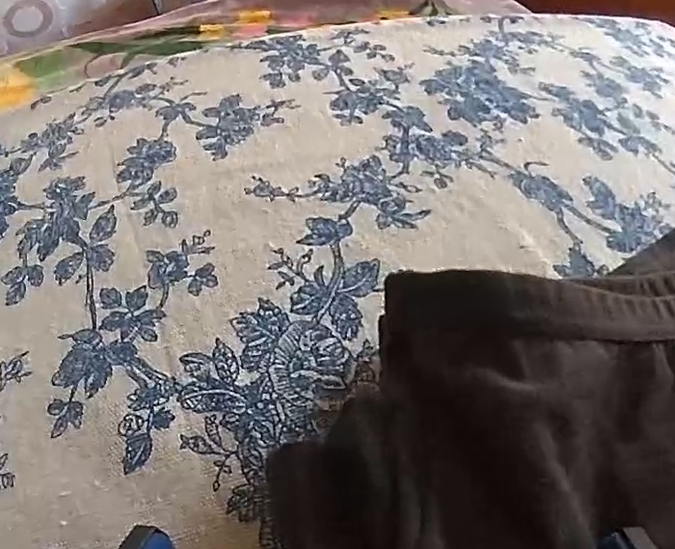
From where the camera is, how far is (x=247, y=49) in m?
0.303

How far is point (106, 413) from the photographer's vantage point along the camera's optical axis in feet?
0.464

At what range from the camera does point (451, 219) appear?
0.193 meters

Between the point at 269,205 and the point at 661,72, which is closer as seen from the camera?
the point at 269,205

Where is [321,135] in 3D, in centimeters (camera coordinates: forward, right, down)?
(23.2, -0.7, -5.5)

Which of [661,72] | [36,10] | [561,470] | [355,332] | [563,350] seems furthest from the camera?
[36,10]

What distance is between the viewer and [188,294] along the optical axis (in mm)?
171

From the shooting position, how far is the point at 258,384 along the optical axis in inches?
5.78

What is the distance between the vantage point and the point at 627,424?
122 mm

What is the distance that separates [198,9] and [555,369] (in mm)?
1269

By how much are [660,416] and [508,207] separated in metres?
0.095

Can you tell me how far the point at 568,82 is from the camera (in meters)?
0.283

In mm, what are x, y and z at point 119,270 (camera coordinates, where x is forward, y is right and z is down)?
(180, -69, -3)

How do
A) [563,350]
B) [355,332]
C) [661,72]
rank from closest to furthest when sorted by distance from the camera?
[563,350] → [355,332] → [661,72]

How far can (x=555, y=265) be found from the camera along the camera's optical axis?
0.177 metres

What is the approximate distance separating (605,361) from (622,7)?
1.731 metres

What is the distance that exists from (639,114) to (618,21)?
169 millimetres

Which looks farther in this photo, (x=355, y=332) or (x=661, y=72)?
(x=661, y=72)

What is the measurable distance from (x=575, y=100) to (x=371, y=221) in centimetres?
14.5

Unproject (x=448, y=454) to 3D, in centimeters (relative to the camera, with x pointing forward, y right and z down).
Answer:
(11.2, 2.2, 3.5)

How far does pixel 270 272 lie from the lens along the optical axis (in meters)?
0.176

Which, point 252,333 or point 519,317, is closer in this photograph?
point 519,317

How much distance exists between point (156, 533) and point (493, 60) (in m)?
0.281
